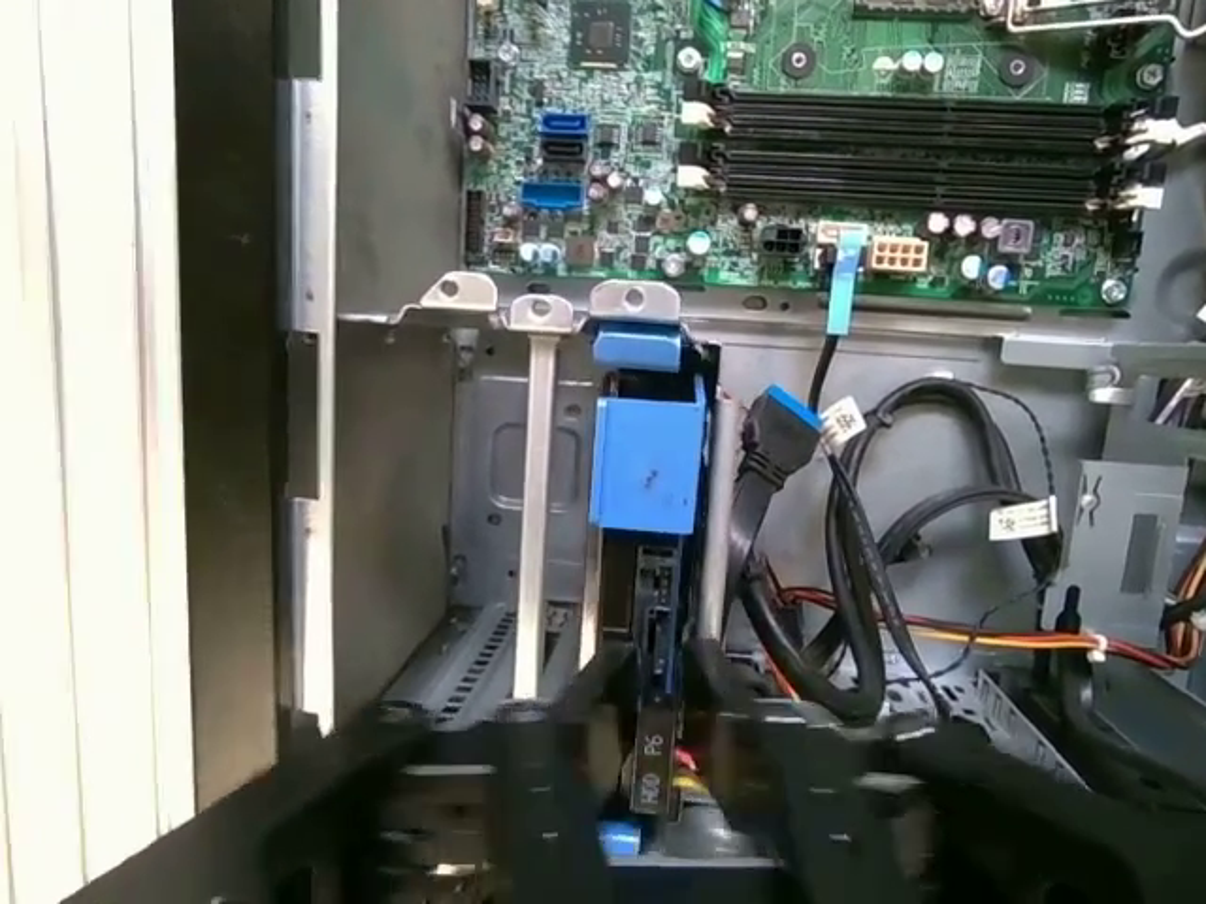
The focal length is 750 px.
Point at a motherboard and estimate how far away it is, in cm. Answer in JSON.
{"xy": [688, 142], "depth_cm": 26.5}
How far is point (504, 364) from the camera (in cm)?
30.5
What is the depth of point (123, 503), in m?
0.334
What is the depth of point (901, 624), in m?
0.226
